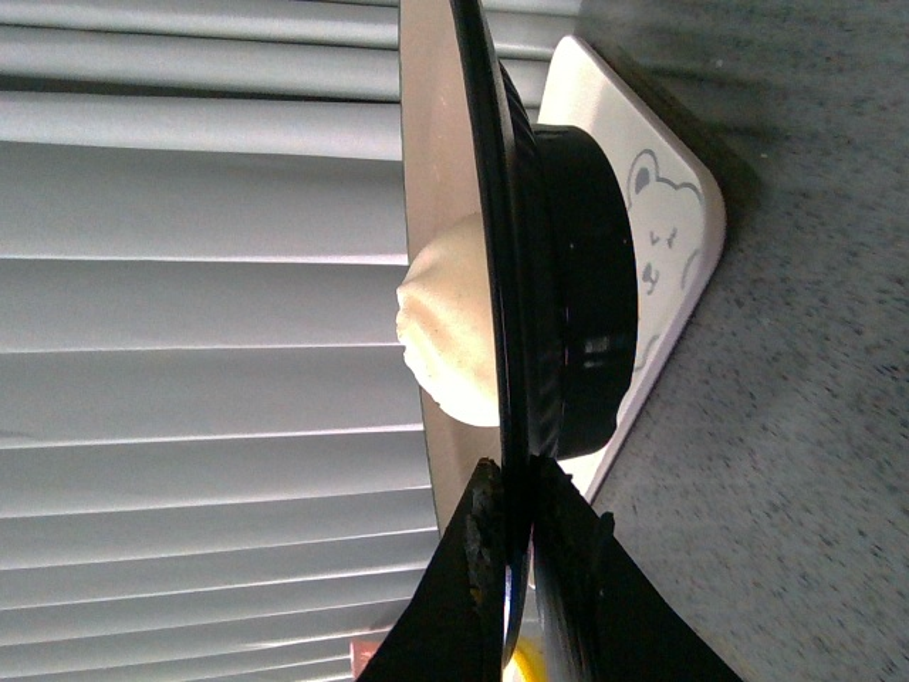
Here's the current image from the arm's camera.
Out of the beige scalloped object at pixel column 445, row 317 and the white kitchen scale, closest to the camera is the beige scalloped object.
